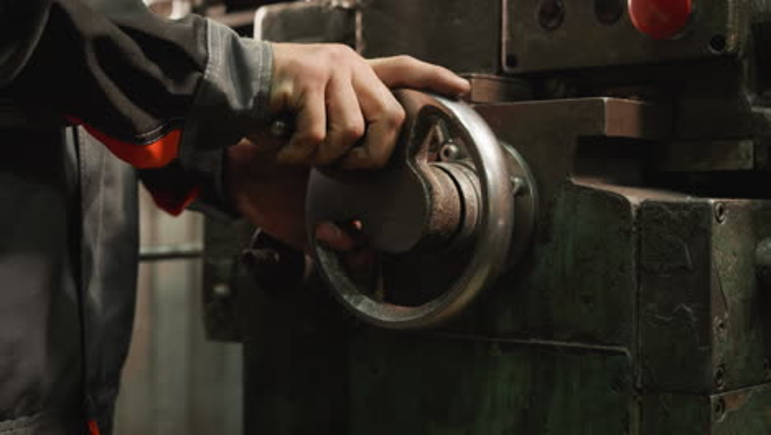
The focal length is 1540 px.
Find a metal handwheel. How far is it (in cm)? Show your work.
Position in the image: (427, 218)
Edge pixels: (355, 313), (491, 130)
Size in the image = √((491 - 355)² + (313 - 130)²) = 228 px
Real size ≈ 18.5 cm
Distance from the camera = focal length × real size / size in the image = 1540 × 18.5 / 228 = 125.0 cm
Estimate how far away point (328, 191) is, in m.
1.304
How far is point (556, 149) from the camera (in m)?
1.258
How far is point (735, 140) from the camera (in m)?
1.257
